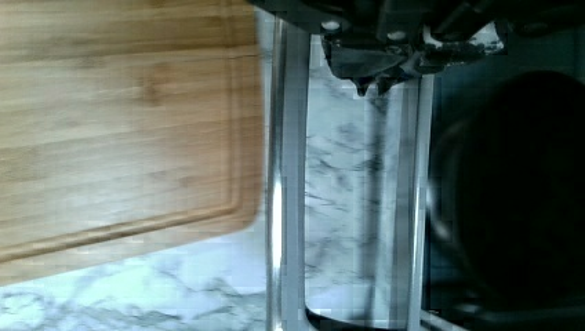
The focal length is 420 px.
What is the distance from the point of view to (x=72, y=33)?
27.4 centimetres

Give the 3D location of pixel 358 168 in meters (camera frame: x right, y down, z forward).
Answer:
(0.050, 0.007, 0.361)

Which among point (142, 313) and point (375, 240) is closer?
point (142, 313)

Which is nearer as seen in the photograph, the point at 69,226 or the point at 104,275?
the point at 69,226

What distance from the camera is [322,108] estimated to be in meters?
0.35

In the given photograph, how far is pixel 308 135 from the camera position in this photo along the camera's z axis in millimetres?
349

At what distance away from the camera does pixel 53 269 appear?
0.897ft

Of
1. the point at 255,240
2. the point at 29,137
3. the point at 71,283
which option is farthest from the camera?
the point at 255,240

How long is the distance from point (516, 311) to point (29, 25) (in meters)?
0.37

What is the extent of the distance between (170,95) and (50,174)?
0.297 feet

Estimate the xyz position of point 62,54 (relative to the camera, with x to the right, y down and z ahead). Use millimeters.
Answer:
(-150, -68, 272)

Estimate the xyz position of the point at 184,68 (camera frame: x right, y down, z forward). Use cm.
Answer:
(-8.0, -6.5, 29.8)

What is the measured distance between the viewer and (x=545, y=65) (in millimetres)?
392

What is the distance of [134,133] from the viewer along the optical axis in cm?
28.8

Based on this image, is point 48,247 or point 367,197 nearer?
point 48,247

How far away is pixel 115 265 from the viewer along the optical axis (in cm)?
30.4

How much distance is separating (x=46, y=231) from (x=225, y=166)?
12.1 cm

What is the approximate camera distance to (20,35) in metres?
0.26

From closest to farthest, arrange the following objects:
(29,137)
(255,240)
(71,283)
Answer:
1. (29,137)
2. (71,283)
3. (255,240)

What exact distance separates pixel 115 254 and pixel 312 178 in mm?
157

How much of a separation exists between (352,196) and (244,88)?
0.420 feet

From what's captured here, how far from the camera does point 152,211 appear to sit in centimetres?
29.3

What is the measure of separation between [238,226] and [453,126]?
0.574 ft
